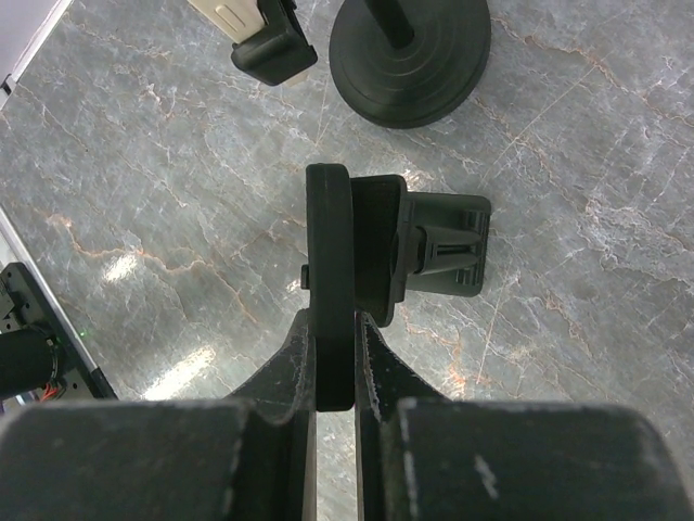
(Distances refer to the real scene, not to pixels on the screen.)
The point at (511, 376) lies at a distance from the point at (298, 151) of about 230 millimetres.
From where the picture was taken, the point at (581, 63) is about 266 millimetres away.
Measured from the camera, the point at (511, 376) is 296 millimetres away.
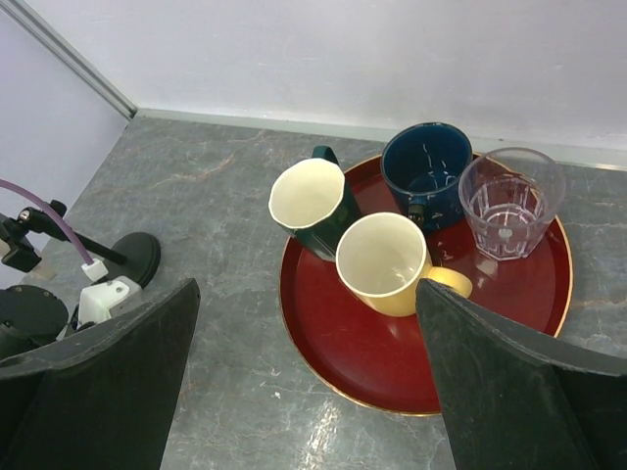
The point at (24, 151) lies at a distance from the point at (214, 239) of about 484 millimetres.
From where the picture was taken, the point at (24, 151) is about 743 millimetres away.
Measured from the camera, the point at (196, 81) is 662 millimetres away.
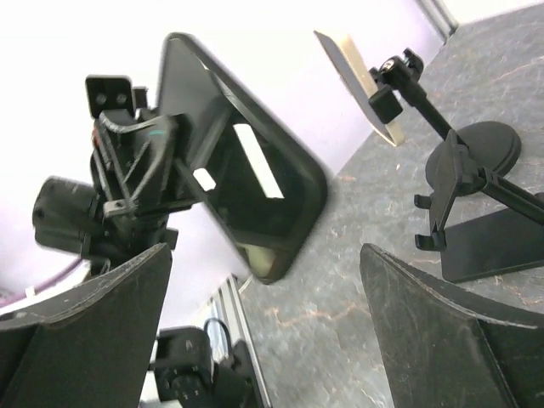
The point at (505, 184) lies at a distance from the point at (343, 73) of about 186 millimetres.
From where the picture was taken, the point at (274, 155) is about 141 millimetres away.
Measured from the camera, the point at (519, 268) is 301 millimetres away.
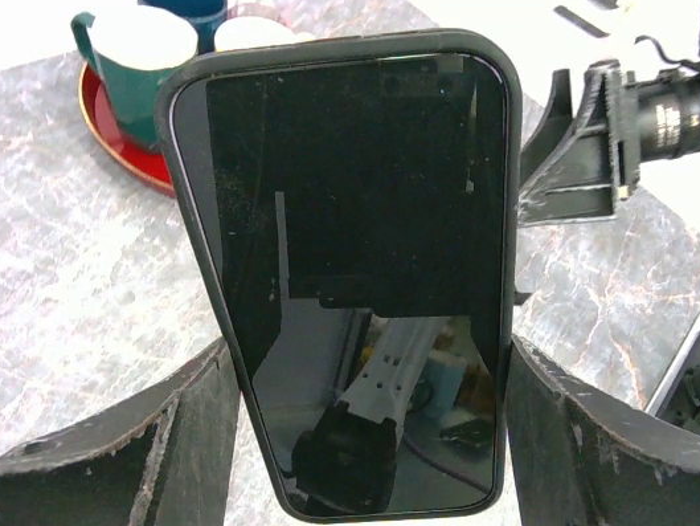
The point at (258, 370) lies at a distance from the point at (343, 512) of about 64 millimetres.
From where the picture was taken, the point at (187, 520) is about 98 millimetres away.
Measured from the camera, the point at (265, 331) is 133 millimetres away.
